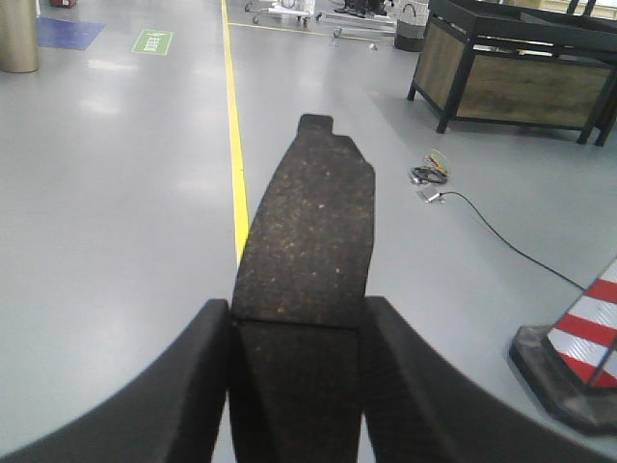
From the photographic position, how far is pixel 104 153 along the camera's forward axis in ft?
7.396

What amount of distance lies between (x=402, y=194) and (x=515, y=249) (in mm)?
559

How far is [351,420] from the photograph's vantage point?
118 millimetres

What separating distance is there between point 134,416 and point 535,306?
193.5 cm

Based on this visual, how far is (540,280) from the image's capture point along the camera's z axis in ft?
6.225

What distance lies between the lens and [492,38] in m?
2.819

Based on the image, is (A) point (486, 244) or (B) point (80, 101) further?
(B) point (80, 101)

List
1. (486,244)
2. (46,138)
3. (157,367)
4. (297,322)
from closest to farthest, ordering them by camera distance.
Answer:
(157,367), (297,322), (486,244), (46,138)

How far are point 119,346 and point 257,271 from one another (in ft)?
4.425

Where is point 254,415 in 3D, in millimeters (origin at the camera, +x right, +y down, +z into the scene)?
(-10, 49, 115)

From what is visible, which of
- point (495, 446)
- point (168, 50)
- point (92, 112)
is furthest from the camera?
point (168, 50)

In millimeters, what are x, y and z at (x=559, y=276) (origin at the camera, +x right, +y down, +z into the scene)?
(1065, 263, 1935)

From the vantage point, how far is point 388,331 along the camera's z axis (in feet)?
0.328

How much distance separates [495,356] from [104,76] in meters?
2.828

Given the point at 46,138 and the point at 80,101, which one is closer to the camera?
the point at 46,138

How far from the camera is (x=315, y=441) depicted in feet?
0.386

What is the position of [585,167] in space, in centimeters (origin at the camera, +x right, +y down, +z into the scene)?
(179.4, -27.2, 296.5)

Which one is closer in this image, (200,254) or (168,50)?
(200,254)

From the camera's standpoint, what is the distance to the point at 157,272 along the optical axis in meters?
1.606

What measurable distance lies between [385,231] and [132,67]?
2.310 meters

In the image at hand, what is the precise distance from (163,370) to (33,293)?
5.210 feet

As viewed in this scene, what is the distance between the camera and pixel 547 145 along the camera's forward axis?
320.6 cm

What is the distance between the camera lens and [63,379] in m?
1.224
